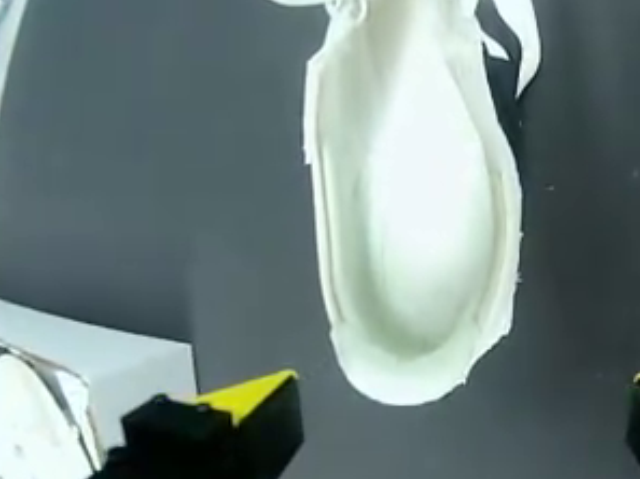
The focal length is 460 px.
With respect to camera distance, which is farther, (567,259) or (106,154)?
(106,154)

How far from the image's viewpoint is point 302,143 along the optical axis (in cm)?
27.4

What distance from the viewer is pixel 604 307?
21.5 centimetres

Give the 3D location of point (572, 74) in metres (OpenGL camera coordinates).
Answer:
(0.141, 0.097, -0.220)

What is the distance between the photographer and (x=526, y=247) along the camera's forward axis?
23.0cm

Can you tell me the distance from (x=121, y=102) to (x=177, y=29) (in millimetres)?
71

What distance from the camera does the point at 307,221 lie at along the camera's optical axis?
0.894ft

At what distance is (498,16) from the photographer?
0.756ft

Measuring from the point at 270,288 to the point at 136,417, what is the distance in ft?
0.671

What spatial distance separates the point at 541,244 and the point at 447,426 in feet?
0.397

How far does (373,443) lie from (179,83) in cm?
27.5

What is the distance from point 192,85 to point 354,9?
0.594 ft

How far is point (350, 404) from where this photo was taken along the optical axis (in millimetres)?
266

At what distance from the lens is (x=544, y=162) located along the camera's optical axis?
0.743ft

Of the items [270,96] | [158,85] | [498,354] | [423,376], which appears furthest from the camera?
[158,85]

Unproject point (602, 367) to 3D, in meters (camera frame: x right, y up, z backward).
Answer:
(0.156, -0.077, -0.215)

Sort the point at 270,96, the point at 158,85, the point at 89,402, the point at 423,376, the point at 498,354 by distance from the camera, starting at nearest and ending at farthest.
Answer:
1. the point at 423,376
2. the point at 89,402
3. the point at 498,354
4. the point at 270,96
5. the point at 158,85

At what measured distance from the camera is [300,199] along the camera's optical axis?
27.4cm

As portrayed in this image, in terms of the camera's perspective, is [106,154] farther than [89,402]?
Yes

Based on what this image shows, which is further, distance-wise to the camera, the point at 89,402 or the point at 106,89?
the point at 106,89

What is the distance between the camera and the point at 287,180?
0.909 ft

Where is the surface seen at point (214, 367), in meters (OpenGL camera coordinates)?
(-0.076, -0.085, -0.297)

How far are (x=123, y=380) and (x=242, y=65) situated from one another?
0.684ft
